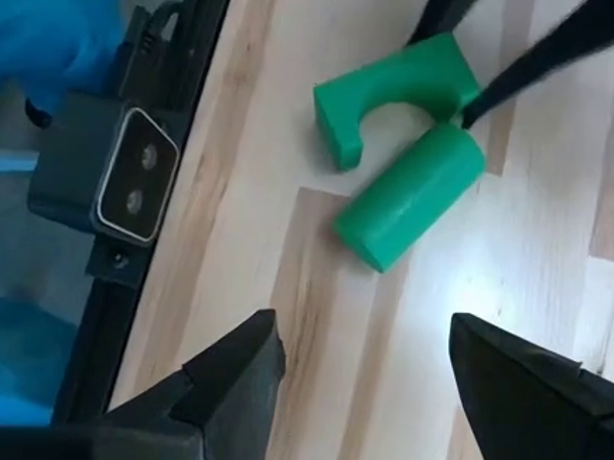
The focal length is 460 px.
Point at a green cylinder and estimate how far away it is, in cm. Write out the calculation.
Pixel: (403, 201)
Endpoints: (354, 250), (468, 136)
Size in pixels = √((468 − 354)² + (250 − 136)²) = 161 px
Real size ≈ 6.3 cm
Depth = focal length × real size / size in pixels = 460 × 6.3 / 161 = 18.0 cm
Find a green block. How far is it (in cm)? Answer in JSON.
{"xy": [422, 77], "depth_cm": 18.7}
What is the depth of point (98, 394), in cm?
19.2
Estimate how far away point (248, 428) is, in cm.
8.2
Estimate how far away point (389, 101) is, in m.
0.204
